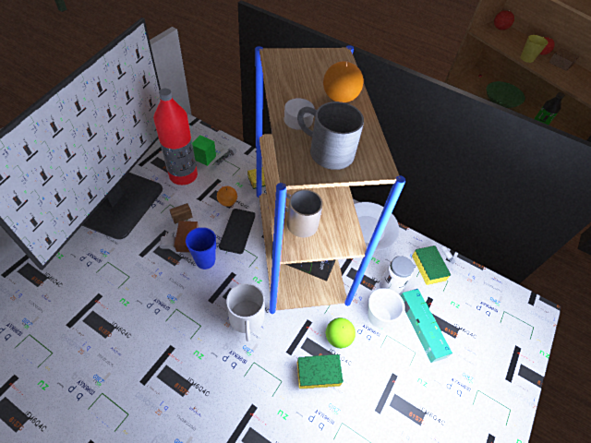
what depth is the block at (182,233) at
(Unit: mm) Format: JSON Answer: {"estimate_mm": 1109}
The block at (182,233) from the mug at (330,142), distance (mm)? Format: JSON Answer: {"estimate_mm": 625}
Estimate the camera's range to the mug at (330,142). (Unit: mm) Format: JSON Answer: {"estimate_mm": 624}
how far apart the monitor at (82,151) and the spot at (125,67)
(Unit: mm) Format: JSON Answer: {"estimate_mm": 235}
Camera distance of the monitor at (82,151) (mm)? Format: JSON Answer: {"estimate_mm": 968}
I need the actual distance from the spot at (303,137) to the spot at (570,429), not the on-screen one. (Unit: mm) Format: JSON Answer: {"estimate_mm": 1691}
